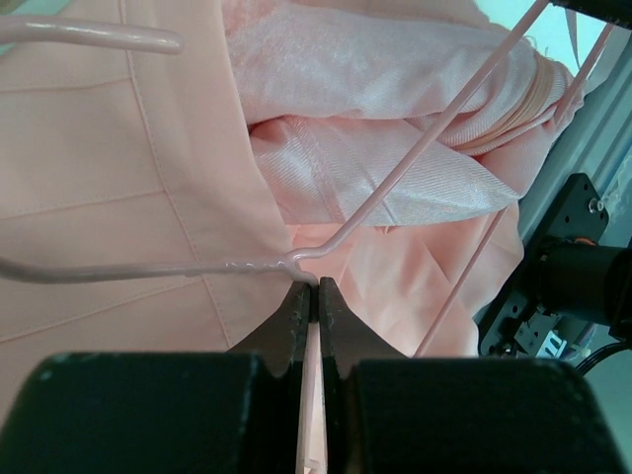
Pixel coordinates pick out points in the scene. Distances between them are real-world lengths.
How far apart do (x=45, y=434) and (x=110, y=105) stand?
0.143m

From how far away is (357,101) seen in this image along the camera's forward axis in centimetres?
17.9

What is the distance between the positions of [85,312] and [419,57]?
18.7cm

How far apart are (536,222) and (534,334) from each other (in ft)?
0.326

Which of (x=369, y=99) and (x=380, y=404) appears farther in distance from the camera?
(x=369, y=99)

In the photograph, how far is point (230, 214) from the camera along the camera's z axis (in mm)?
158

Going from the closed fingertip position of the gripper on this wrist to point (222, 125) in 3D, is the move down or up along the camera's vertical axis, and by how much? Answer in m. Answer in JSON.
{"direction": "up", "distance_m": 0.060}

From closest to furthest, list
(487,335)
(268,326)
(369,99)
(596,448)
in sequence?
1. (596,448)
2. (268,326)
3. (369,99)
4. (487,335)

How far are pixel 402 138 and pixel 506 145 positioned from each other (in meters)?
0.082

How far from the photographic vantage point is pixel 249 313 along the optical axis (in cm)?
16.4

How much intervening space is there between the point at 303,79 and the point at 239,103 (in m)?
0.034

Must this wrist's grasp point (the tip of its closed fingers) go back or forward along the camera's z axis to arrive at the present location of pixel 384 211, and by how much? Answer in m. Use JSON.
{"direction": "forward", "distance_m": 0.057}

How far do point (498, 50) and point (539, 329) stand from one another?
0.810ft

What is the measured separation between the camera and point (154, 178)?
0.152 meters

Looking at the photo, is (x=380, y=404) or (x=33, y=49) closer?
(x=380, y=404)

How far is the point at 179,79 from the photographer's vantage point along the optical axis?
14.5 cm

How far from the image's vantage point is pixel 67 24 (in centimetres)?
13.1

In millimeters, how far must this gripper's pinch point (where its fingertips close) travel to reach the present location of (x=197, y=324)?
52

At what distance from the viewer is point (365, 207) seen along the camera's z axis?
19.1cm

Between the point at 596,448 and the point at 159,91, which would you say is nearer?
the point at 596,448

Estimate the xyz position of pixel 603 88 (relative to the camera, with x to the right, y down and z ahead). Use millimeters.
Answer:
(291, -145, 383)

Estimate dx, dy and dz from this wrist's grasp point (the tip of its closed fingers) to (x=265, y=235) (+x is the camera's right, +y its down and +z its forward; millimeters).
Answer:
(-20, -17, 13)

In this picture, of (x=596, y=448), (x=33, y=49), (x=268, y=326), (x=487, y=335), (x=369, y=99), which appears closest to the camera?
(x=596, y=448)

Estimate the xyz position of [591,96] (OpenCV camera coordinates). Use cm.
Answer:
(27.5, -13.6, 37.8)

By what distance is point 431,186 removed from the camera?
0.209m

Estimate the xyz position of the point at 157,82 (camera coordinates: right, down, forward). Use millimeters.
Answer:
(-60, -57, 145)

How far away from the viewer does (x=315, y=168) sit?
17.6cm
